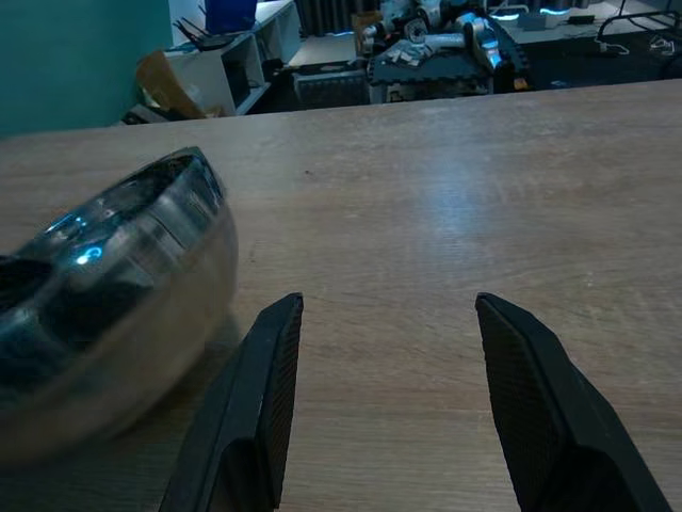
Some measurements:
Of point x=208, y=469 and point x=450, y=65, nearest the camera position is point x=208, y=469.
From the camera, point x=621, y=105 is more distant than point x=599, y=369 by 8 in.
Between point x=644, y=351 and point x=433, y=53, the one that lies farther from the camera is point x=433, y=53.
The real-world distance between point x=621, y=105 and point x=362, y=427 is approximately 14 in.
